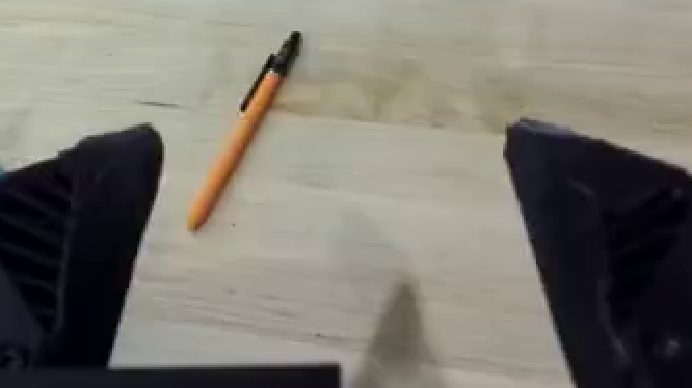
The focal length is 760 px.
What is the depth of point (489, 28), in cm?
48.9
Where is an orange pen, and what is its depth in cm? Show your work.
Location: (281, 59)
Edge pixels: (189, 227), (295, 32)
Size in pixels = sqrt((295 - 189)^2 + (227 - 32)^2) = 222 px
Physical size: about 14.3 cm
Distance = focal length * physical size / size in pixels = 760 * 14.3 / 222 = 49.0 cm
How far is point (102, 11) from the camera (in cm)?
55.4
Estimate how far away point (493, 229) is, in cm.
43.3
